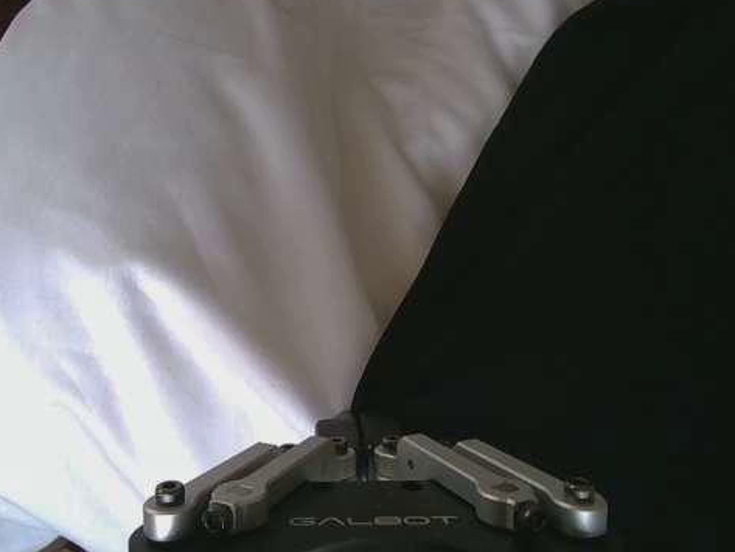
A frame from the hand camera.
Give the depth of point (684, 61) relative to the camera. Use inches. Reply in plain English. From where the picture was taken, point (684, 61) is about 16.4 in away.
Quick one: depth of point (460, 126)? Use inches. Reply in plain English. In this image, the depth of point (460, 126) is roughly 13.3 in.
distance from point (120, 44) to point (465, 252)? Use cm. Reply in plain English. The distance separating point (120, 44) and point (465, 252) is roughly 17.6 cm.
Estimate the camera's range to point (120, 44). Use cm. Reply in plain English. Point (120, 44) lies at roughly 24.4 cm from the camera.
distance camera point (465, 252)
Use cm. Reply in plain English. The distance from the camera to point (465, 252) is 29.5 cm.
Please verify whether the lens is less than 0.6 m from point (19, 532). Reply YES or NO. YES
